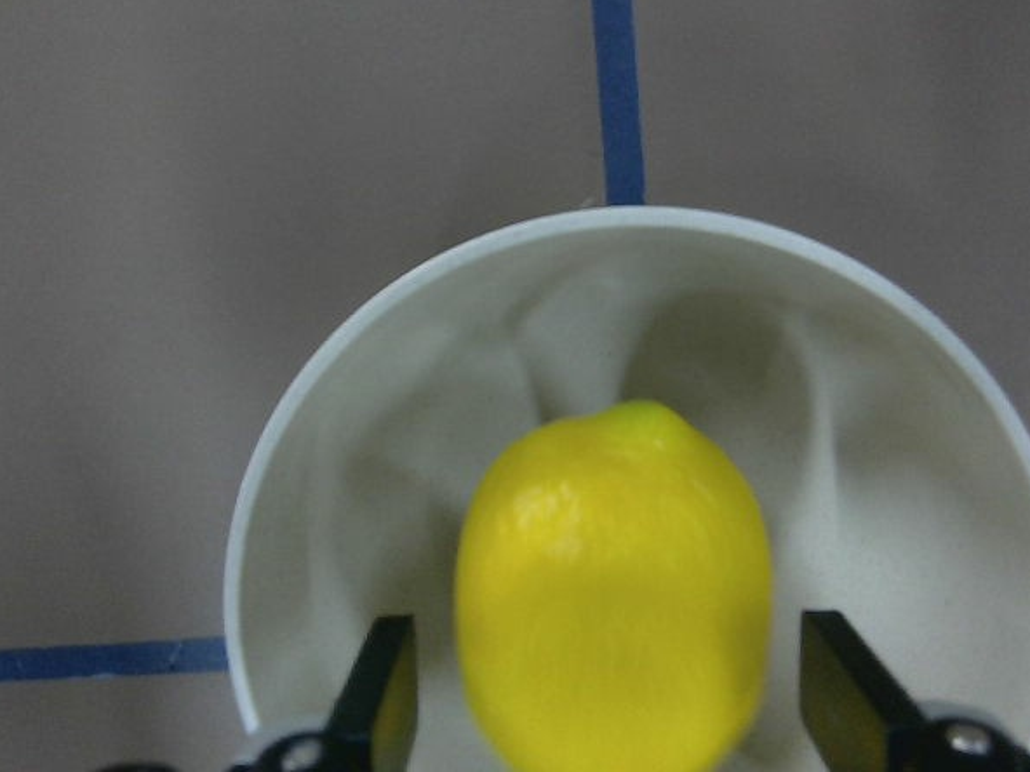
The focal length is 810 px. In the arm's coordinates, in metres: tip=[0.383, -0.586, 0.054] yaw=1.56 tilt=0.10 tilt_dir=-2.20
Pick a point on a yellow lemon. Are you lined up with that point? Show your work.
Yellow lemon: pixel (616, 572)
Going straight down, the gripper lands at: (604, 645)
Offset right in the image ≈ 0.003 m
Offset up in the image ≈ 0.017 m
Image right, in the arm's axes = (cos(yaw), sin(yaw)) = (cos(1.56), sin(1.56)) = (0.011, 1.000)
Image up, in the arm's axes = (-sin(yaw), cos(yaw)) = (-1.000, 0.011)
Move = offset right × image right + offset up × image up = 0.003 × (0.011, 1.000) + 0.017 × (-1.000, 0.011) = (-0.017, 0.003) m
Goal = tip + move = (0.383, -0.586) + (-0.017, 0.003) = (0.366, -0.583) m
Distance to move = √((-0.017)² + 0.003²) = 0.017 m
Lined up (within 0.02 m)? 0.017 < 0.02, so yes
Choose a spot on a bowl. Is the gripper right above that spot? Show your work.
Bowl: pixel (886, 458)
Going straight down, the gripper lands at: (604, 645)
Offset right in the image ≈ 0.069 m
Offset up in the image ≈ 0.029 m
Image right, in the arm's axes = (cos(yaw), sin(yaw)) = (cos(1.56), sin(1.56)) = (0.011, 1.000)
Image up, in the arm's axes = (-sin(yaw), cos(yaw)) = (-1.000, 0.011)
Move = offset right × image right + offset up × image up = 0.069 × (0.011, 1.000) + 0.029 × (-1.000, 0.011) = (-0.028, 0.069) m
Goal = tip + move = (0.383, -0.586) + (-0.028, 0.069) = (0.355, -0.517) m
Distance to move = √((-0.028)² + 0.069²) = 0.074 m
Lined up (within 0.02 m)? 0.074 ≥ 0.02, so no
